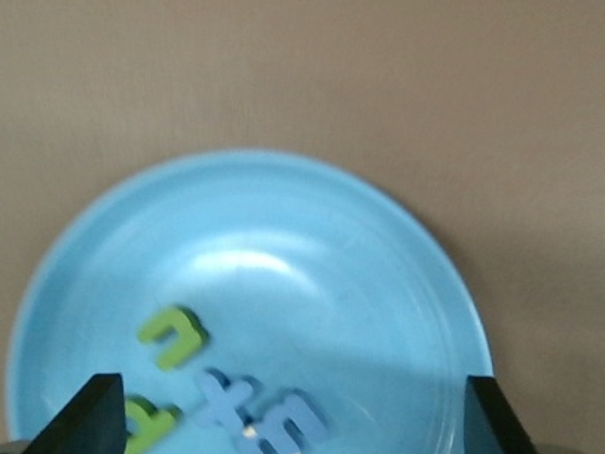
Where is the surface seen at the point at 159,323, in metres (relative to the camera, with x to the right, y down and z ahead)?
(-0.062, 0.041, 0.256)

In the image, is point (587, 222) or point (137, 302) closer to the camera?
point (587, 222)

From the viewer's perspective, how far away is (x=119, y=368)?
26.5 cm

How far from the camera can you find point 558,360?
0.807 feet

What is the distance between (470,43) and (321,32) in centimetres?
6.6

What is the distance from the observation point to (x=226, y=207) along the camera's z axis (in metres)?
0.252

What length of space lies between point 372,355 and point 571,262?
0.095 metres

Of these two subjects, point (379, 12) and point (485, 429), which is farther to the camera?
point (379, 12)

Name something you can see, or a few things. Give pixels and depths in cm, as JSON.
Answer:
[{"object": "blue plate", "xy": [251, 334], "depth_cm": 25.8}]

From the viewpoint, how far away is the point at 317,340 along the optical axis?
25.5cm

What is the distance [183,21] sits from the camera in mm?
260

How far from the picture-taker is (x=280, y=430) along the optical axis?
25.4cm

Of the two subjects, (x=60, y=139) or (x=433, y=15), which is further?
(x=60, y=139)

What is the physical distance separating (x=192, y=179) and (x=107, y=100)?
62 millimetres

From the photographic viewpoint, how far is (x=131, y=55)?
264 millimetres

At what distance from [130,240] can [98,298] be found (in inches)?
1.18

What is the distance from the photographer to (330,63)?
0.830ft

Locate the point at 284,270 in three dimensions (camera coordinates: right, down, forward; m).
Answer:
(-0.008, 0.019, 0.255)
